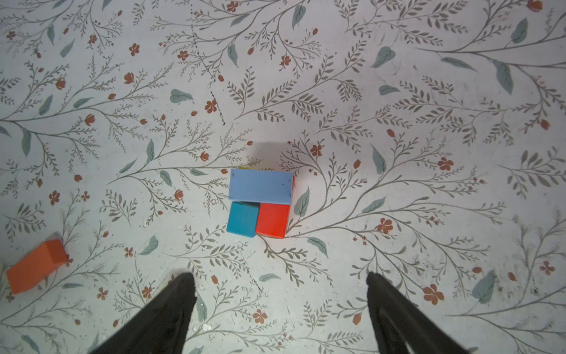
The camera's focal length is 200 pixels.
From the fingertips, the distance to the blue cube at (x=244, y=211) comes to 11.2 centimeters.
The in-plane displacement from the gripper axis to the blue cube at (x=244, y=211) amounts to 3.4 centimeters to the left and 3.6 centimeters down.
